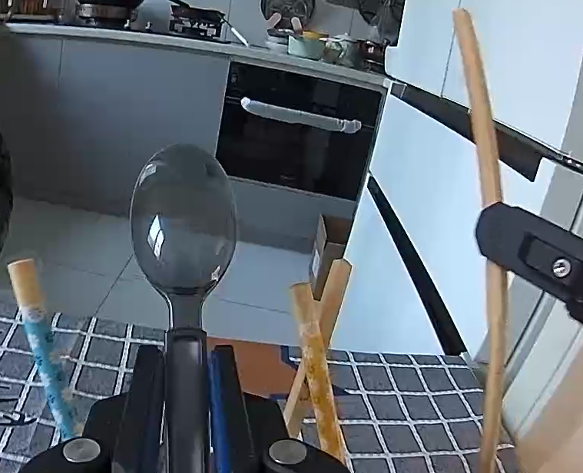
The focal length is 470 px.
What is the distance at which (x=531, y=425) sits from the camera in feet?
1.416

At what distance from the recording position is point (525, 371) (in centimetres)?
46.4

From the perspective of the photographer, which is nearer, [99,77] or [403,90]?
[403,90]

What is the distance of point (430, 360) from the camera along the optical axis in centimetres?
52.3

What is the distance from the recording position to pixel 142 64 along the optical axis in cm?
166.3

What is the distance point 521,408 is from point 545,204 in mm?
224

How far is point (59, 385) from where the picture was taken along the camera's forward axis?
0.396 feet

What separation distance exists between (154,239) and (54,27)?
1.883 meters

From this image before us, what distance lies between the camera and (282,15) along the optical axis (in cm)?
206.9

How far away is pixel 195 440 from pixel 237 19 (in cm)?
224.2

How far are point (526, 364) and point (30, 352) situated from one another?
50.7 centimetres

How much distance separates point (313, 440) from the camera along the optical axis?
0.375m

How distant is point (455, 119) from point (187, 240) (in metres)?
0.765

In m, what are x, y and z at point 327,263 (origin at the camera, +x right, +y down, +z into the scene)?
(0.125, 0.093, 1.630)

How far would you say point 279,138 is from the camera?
1.813 metres

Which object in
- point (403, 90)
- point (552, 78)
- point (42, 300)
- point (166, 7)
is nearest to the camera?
point (42, 300)

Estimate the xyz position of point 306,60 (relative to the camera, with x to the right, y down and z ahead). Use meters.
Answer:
(0.077, -0.652, 1.689)

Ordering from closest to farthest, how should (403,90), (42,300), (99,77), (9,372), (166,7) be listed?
(42,300)
(9,372)
(403,90)
(99,77)
(166,7)

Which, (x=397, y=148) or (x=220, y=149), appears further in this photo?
(x=220, y=149)

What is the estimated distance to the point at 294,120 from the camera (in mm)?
1757

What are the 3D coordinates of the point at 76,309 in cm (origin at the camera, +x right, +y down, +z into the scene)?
(-64.1, 22.3, 131.3)

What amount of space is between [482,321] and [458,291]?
0.325 feet
